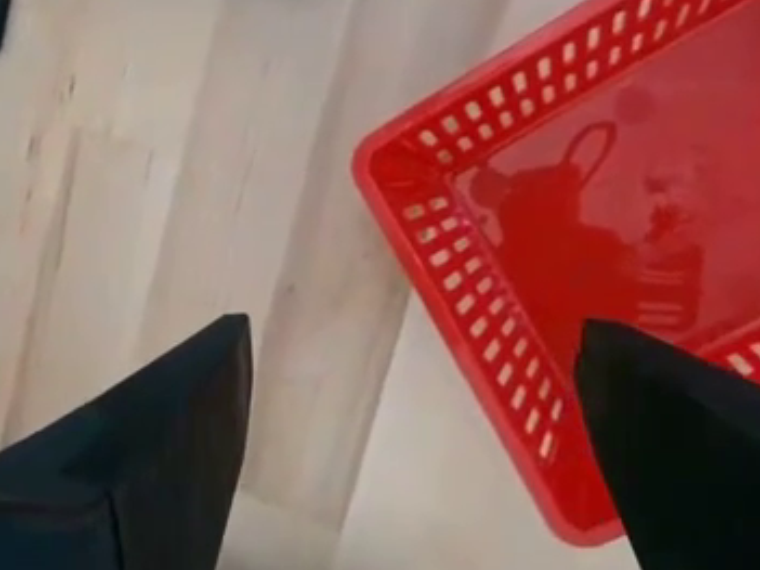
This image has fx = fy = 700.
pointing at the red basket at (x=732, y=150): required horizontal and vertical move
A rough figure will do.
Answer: Jog 102 mm right and 2 mm up.
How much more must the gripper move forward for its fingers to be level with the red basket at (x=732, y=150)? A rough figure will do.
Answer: 109 mm ahead.
